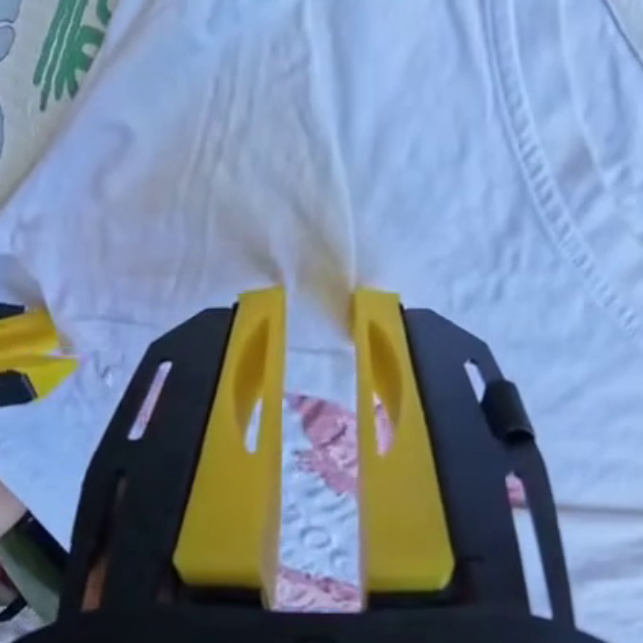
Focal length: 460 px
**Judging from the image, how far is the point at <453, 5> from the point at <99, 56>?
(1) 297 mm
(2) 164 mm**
2

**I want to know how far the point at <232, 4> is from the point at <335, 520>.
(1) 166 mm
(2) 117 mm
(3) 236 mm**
3

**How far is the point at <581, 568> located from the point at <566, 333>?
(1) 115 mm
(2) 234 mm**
1

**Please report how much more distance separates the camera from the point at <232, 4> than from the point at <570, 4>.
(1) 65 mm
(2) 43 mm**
2

